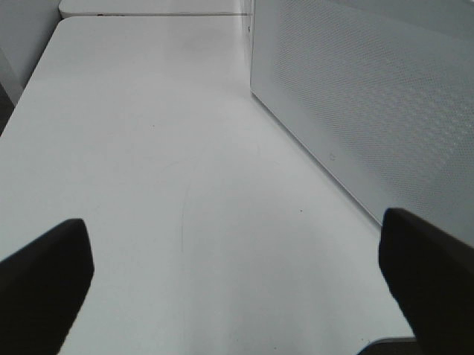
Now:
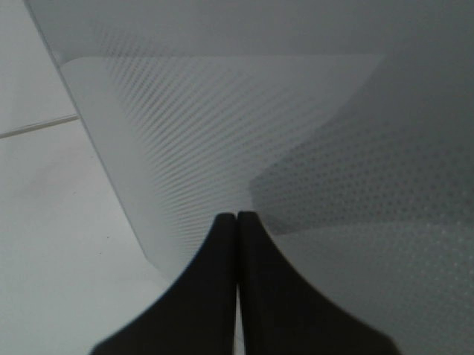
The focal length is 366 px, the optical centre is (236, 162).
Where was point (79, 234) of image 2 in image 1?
[221, 70]
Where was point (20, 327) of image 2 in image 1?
[192, 98]
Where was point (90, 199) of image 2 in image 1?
[227, 56]
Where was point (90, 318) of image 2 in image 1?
[225, 103]
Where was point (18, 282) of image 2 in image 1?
[191, 82]
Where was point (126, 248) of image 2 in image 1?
[245, 82]
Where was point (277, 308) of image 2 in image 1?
on the gripper
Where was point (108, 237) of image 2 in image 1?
[235, 75]
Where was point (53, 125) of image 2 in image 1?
[207, 13]
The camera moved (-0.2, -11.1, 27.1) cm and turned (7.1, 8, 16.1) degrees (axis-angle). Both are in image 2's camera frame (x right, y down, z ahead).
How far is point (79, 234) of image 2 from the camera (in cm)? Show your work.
Same point in image 1: (221, 70)
Lens distortion: small
Corrected for the turn = (221, 70) rotated by (-7.1, -8, -16.1) degrees = (152, 130)
Disparity in y = 130 - 234 = -104 px
Pixels from centre = 130 - 162 = -32 px
Depth = (focal length * move down - pixels from centre * move ahead) / disparity = (366 * (-11.1) - (-32) * 27.1) / (-104) = (-4062.6 - (-867.2)) / (-104) = -3195.4 / (-104) = 30.7 cm
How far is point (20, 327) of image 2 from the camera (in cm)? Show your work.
Same point in image 1: (192, 98)
Lens distortion: small
Corrected for the turn = (192, 98) rotated by (-7.1, -8, -16.1) degrees = (130, 164)
Disparity in y = 164 - 327 = -163 px
Pixels from centre = 164 - 162 = 2 px
Depth = (focal length * move down - pixels from centre * move ahead) / disparity = (366 * (-11.1) - 2 * 27.1) / (-163) = (-4062.6 - 54.2) / (-163) = -4116.8 / (-163) = 25.3 cm
